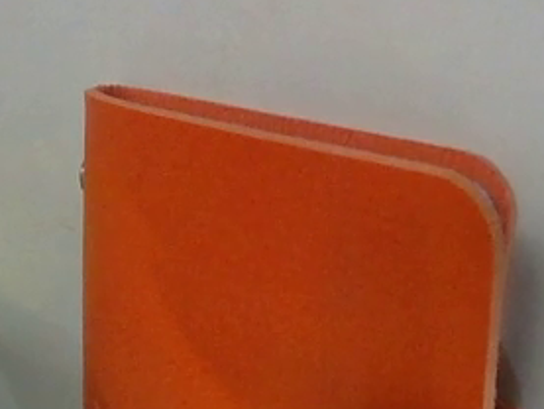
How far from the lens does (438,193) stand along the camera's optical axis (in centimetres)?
8.3

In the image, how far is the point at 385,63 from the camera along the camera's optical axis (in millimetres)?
100

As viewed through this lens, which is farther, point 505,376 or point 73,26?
point 73,26

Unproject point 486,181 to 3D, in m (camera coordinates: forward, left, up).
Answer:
(0.092, -0.026, 0.003)

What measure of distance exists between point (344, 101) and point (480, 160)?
2.1cm

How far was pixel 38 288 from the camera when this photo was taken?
0.160 m

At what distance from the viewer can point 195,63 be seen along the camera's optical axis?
12.2 cm

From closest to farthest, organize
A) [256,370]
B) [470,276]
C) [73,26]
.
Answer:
[470,276] < [256,370] < [73,26]

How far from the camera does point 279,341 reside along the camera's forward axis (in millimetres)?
100

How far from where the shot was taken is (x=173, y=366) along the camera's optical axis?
0.114m

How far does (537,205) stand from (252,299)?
3.8 cm

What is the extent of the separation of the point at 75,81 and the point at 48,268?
0.039 meters

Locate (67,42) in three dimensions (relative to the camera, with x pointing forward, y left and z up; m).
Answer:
(0.142, 0.037, 0.029)

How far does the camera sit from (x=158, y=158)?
0.109m

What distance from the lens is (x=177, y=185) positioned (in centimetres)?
10.8

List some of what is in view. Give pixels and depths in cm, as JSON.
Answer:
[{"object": "orange card holder", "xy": [281, 307], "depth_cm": 9.9}]

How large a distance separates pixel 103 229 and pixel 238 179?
30 mm

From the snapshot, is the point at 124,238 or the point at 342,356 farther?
the point at 124,238
